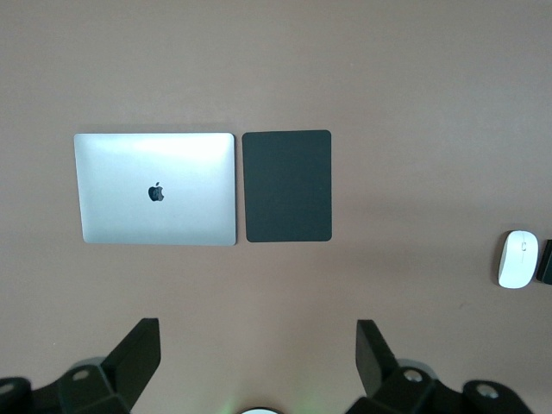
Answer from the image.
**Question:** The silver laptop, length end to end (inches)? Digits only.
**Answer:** 11.9

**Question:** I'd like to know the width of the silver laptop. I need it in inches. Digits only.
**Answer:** 8.2

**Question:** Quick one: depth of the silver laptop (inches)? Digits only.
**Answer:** 24.8

